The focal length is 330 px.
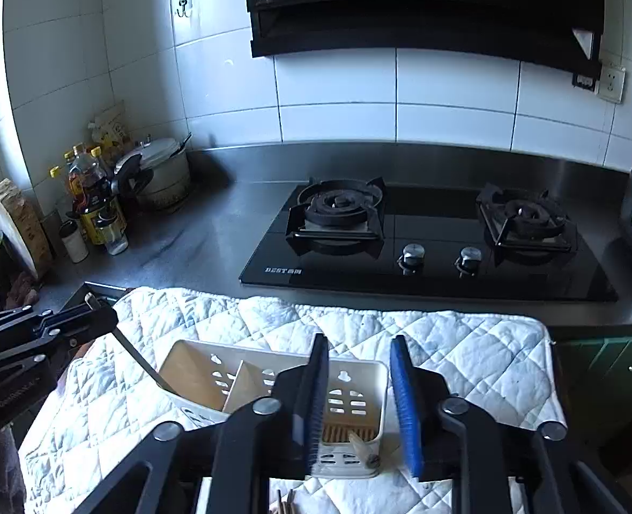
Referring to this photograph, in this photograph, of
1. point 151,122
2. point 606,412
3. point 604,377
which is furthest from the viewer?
point 151,122

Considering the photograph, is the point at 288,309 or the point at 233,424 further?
the point at 288,309

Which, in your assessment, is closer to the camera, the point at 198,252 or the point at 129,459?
the point at 129,459

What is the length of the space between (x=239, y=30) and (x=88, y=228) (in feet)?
2.232

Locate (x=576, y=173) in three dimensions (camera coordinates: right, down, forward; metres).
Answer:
(0.740, -0.250, 0.711)

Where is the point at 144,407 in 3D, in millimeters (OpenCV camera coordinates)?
(-244, 204, 381)

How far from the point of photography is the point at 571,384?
1.632 feet

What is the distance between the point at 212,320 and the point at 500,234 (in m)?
0.568

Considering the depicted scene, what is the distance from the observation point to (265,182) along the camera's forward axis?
39.00 inches

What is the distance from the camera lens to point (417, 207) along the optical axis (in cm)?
77.1

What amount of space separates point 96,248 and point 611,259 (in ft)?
4.378

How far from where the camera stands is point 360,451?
0.794ft

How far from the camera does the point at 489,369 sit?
36.9cm

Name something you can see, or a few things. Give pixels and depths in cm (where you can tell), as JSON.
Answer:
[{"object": "cloth", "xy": [463, 353], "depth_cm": 39.5}, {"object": "pot", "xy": [163, 170], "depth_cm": 86.0}, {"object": "black two-burner gas hob", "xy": [425, 240]}, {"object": "caddy", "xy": [270, 386]}]

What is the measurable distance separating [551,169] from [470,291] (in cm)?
54.4

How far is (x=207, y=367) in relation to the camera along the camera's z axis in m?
0.304

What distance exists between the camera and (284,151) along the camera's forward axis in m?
0.924

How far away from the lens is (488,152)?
772mm
